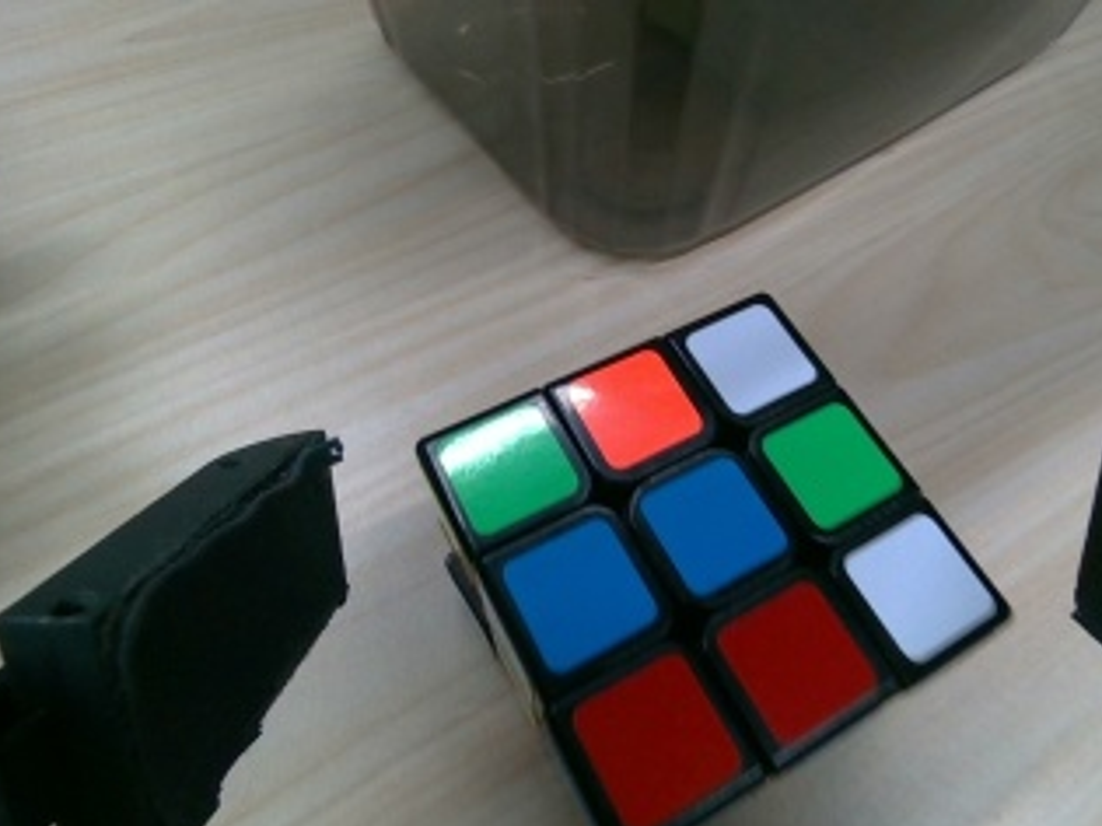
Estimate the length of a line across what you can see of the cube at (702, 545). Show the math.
Real size ≈ 5.5 cm
Endpoints: (597, 364), (820, 748)
Size in pixels = √((820 − 597)² + (748 − 364)²) = 444 px
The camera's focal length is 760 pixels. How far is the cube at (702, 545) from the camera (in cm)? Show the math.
Depth = focal length × real size / size in pixels = 760 × 5.5 / 444 = 9.4 cm
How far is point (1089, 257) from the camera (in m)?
0.203
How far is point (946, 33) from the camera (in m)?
0.182
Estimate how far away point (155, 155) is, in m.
0.192
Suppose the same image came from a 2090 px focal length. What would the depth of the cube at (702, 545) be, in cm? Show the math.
Depth = focal length × real size / size in pixels = 2090 × 5.5 / 444 = 25.9 cm
